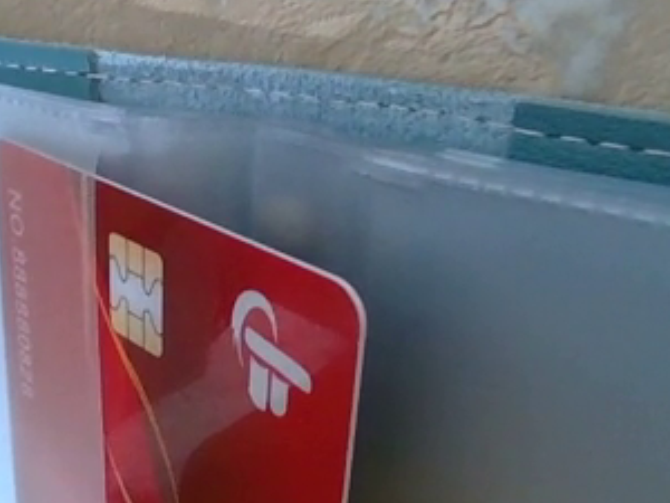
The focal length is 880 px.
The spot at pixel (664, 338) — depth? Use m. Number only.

0.071

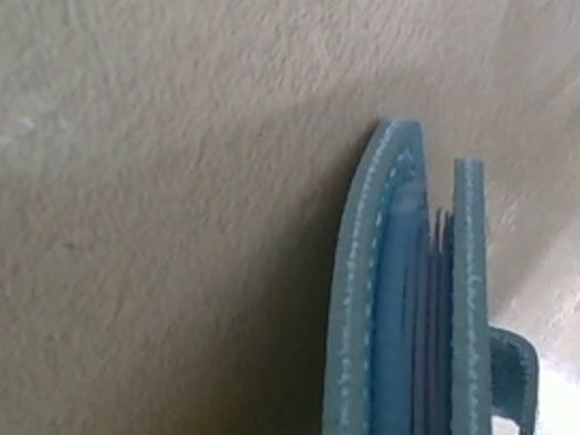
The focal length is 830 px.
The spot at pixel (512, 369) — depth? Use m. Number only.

0.111

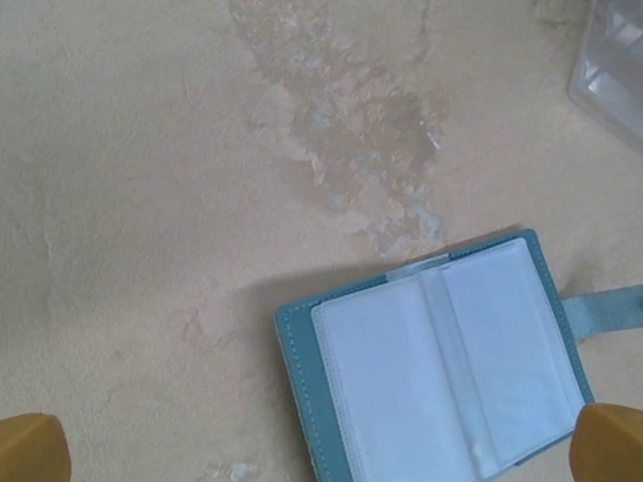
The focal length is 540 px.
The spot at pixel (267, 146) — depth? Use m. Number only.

0.234

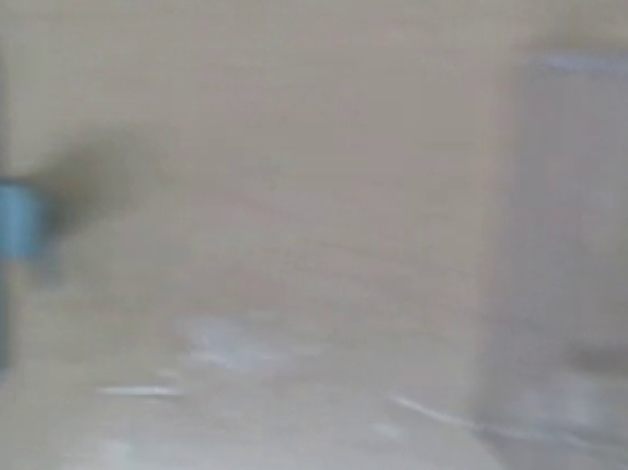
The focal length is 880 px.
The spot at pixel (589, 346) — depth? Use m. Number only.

0.233

